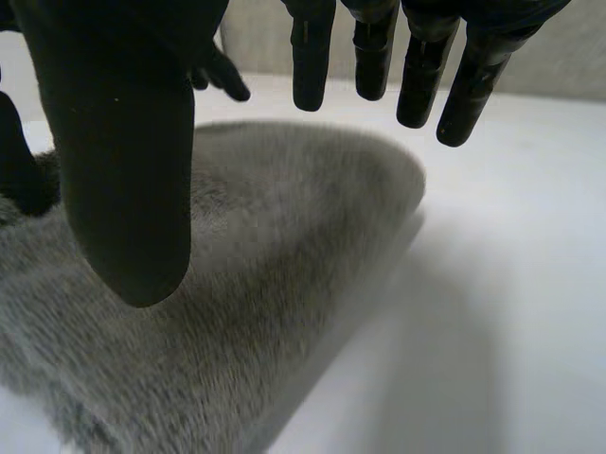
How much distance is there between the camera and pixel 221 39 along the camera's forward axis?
0.871 m

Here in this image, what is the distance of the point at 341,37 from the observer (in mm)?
713

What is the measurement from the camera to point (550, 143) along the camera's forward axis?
431 millimetres

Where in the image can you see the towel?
(264, 284)

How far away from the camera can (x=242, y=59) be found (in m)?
0.873

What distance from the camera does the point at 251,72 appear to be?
2.866 feet

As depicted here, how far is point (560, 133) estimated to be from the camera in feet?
1.484

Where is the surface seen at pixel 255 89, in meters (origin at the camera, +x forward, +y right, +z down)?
(0.773, -0.092, -0.280)

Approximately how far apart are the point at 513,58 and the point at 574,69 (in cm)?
8.2

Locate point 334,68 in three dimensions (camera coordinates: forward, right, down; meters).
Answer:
(0.750, 0.071, -0.314)

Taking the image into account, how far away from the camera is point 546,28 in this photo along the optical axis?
1.743ft

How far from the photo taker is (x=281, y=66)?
0.821m
